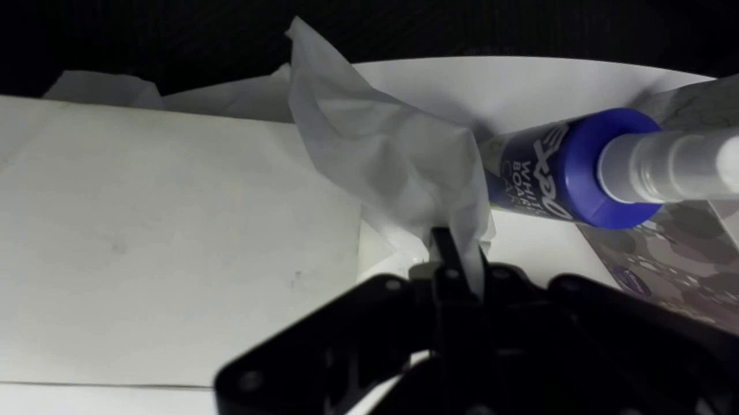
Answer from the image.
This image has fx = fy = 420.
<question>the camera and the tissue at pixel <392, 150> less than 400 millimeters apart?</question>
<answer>yes</answer>
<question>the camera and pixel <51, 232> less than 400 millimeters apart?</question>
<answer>yes</answer>
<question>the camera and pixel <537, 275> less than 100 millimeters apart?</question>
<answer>no</answer>
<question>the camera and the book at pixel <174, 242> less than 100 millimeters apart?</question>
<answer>no</answer>
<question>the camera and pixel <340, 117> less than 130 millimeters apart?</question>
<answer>no</answer>
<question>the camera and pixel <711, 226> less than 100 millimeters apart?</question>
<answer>no</answer>
